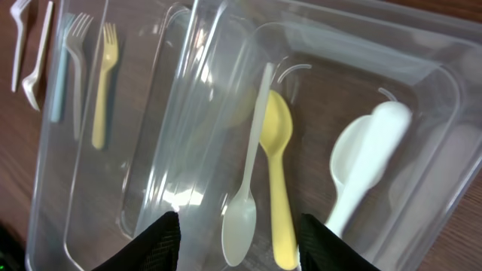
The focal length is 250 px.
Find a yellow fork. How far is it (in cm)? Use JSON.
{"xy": [111, 48], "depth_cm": 30.3}
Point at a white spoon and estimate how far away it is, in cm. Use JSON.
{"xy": [370, 138], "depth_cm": 18.3}
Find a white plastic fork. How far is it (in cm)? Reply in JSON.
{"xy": [19, 14], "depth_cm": 36.5}
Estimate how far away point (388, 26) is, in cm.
18.0
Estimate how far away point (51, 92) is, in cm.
36.3
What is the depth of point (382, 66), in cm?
18.4
